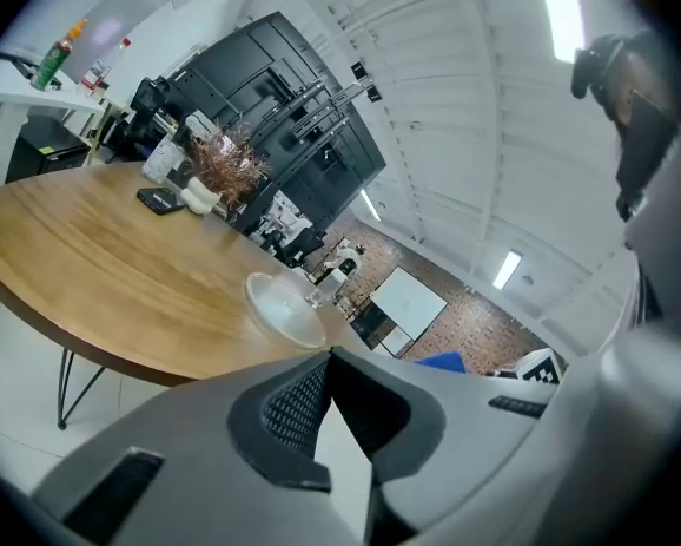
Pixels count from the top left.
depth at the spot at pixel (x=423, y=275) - 3.91 meters
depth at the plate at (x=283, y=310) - 0.41 meters
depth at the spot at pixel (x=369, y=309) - 3.74 meters
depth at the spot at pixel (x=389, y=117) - 2.00 meters
